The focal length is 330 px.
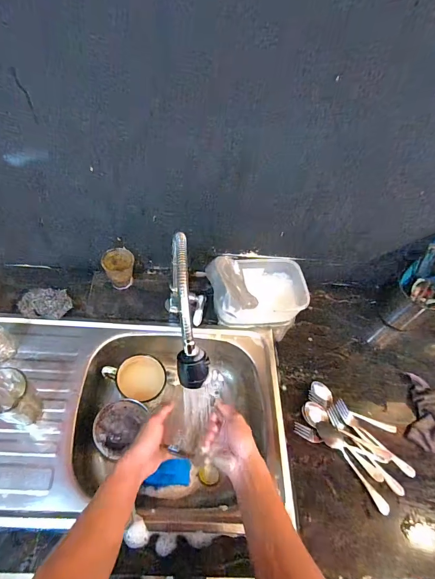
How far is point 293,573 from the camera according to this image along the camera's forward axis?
387 mm

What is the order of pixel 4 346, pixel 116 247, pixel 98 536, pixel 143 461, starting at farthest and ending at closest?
pixel 116 247
pixel 4 346
pixel 143 461
pixel 98 536

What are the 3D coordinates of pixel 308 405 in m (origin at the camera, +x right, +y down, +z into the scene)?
(0.177, 0.237, 0.672)

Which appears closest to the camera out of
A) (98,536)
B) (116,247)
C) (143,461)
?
(98,536)

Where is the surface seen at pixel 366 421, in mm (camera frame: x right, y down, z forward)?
(299, 273, 694)

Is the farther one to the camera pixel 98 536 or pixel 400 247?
pixel 400 247

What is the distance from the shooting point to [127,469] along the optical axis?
464mm

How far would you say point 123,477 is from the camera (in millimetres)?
453

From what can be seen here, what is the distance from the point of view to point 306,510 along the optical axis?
58.1 cm

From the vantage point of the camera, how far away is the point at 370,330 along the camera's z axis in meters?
0.872

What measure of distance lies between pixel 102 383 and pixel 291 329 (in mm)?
452

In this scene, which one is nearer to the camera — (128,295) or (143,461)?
(143,461)

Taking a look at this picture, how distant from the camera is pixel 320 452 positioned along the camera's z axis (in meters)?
0.635

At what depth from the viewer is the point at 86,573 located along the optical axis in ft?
1.171

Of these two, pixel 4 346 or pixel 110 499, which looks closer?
pixel 110 499

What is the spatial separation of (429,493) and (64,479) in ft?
2.183

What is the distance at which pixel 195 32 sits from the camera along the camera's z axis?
624 mm

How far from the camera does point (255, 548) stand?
417mm

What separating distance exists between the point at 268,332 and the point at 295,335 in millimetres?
68

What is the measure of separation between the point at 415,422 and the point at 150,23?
90.4cm

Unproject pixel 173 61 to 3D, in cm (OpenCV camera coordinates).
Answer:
(-8.7, -41.6, 64.6)

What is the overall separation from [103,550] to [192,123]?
742 millimetres

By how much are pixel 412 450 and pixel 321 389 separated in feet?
0.657
